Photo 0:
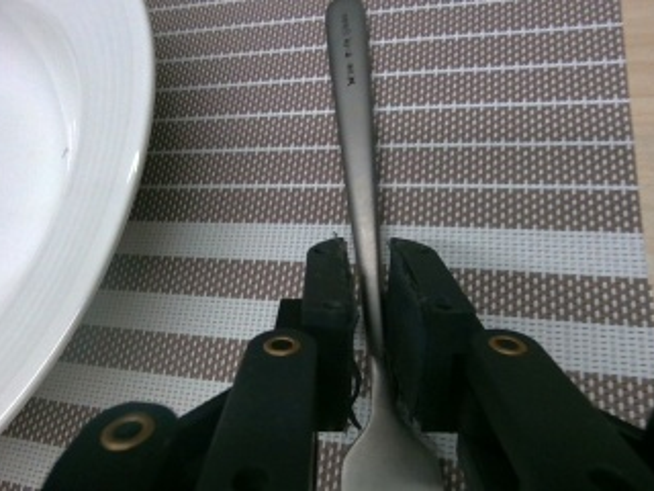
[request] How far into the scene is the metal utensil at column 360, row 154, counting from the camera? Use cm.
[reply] 12.8
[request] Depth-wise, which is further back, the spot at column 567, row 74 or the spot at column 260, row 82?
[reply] spot at column 260, row 82
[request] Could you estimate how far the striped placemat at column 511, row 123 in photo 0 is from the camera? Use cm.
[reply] 12.3
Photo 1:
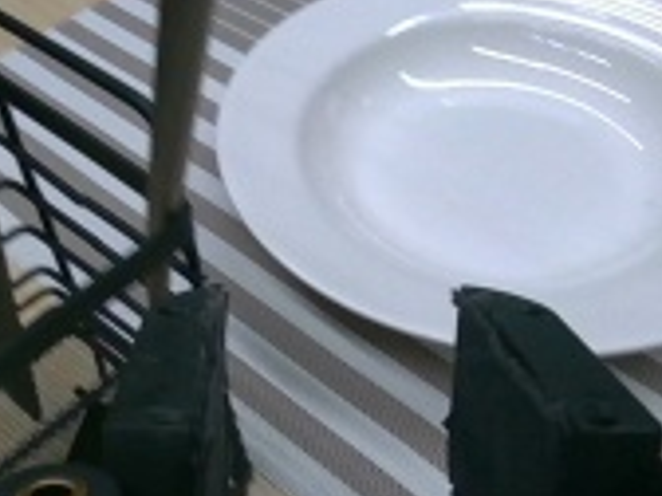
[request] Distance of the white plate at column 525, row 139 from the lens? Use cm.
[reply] 35.1
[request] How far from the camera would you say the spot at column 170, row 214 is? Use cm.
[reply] 14.5
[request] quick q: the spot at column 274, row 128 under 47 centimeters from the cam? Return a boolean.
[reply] true
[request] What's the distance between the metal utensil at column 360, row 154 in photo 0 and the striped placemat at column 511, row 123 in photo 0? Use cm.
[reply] 4.3
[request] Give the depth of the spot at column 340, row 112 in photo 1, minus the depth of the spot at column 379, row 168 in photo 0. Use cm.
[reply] 22.1
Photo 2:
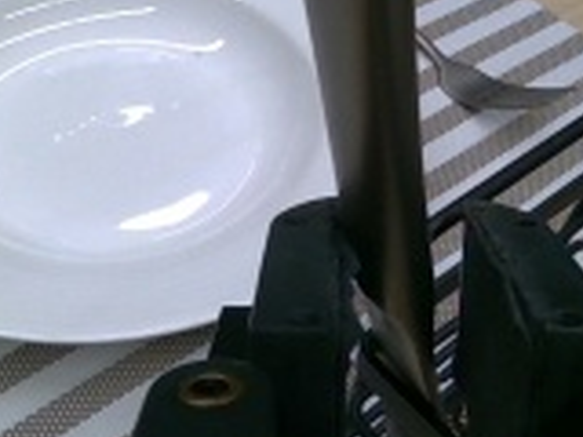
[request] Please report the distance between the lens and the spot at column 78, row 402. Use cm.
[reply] 24.4
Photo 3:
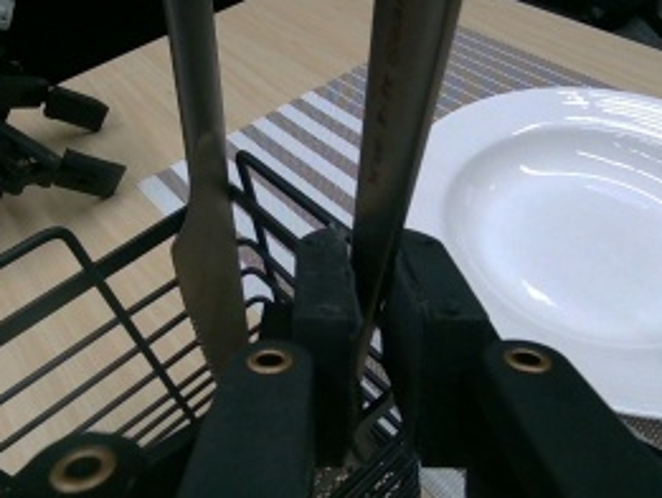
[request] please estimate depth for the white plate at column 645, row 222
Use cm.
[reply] 29.8
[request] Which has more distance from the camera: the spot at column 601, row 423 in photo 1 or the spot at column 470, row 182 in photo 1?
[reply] spot at column 470, row 182 in photo 1
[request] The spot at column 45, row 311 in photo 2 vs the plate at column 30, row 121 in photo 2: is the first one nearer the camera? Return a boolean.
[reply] true
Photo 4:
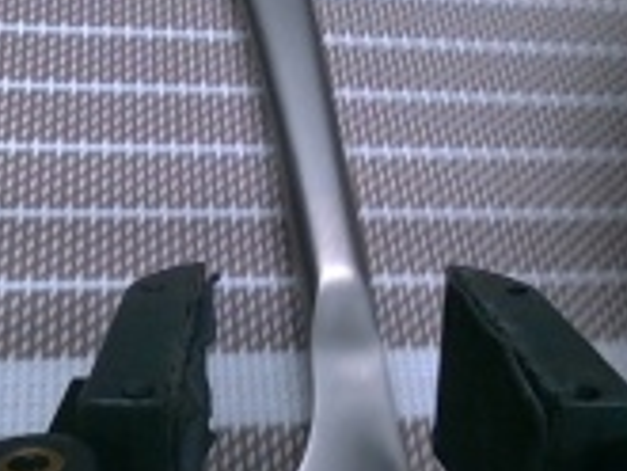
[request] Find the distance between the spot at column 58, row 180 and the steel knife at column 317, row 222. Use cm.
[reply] 4.2
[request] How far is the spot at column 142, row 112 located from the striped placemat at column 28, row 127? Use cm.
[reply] 1.9
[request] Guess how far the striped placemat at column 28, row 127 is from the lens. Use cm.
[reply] 13.6
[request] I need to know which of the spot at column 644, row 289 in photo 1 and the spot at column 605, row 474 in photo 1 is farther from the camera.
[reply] spot at column 644, row 289 in photo 1
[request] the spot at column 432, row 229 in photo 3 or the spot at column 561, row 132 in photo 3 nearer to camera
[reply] spot at column 432, row 229 in photo 3
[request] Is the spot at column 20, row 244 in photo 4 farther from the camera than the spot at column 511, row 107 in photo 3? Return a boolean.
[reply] false
